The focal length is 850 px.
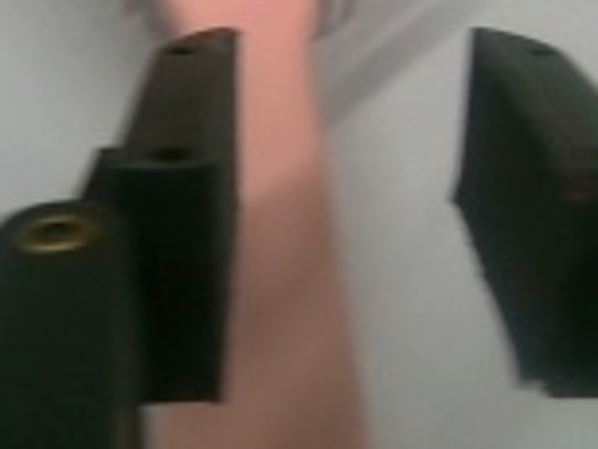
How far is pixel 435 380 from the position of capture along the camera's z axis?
13.5 centimetres

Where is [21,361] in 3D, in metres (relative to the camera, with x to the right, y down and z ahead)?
(-0.020, 0.010, 0.063)

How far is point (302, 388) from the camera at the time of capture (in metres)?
0.097

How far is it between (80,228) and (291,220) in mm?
33

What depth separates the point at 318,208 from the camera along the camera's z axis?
4.17 inches

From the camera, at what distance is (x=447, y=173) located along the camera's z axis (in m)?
0.148

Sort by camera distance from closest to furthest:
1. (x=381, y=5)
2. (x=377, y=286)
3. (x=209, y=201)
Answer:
1. (x=209, y=201)
2. (x=377, y=286)
3. (x=381, y=5)

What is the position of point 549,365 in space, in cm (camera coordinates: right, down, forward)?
(2.5, 1.4, 8.7)

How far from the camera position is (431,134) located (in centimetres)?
15.1

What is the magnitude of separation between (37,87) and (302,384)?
0.082m

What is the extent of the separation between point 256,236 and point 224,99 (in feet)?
0.061

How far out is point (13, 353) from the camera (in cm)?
6.4

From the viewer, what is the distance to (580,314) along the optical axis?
8.4cm

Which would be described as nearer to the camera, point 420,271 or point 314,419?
point 314,419

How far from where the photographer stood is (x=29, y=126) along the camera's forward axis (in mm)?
147

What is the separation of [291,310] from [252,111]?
2.8 cm

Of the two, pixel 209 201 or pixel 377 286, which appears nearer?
pixel 209 201

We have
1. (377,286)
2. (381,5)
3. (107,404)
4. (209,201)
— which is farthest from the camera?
(381,5)

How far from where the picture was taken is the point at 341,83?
0.505 ft

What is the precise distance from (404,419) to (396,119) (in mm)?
53

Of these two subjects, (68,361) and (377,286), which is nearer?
(68,361)

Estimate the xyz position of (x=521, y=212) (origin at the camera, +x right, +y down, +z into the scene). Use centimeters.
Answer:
(2.4, -0.1, 9.2)

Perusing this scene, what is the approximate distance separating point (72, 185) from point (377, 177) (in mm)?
52
